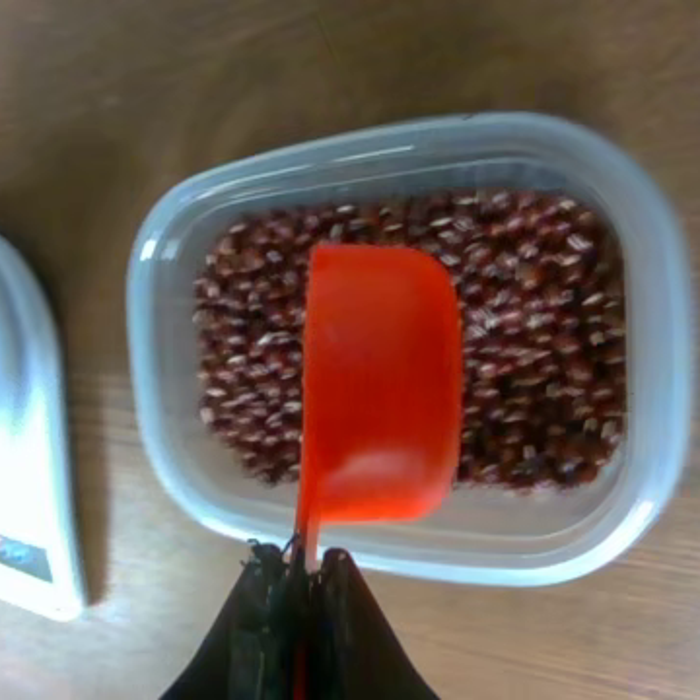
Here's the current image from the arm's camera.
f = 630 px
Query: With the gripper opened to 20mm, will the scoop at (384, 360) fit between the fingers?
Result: no
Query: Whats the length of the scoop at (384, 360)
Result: roughly 57mm
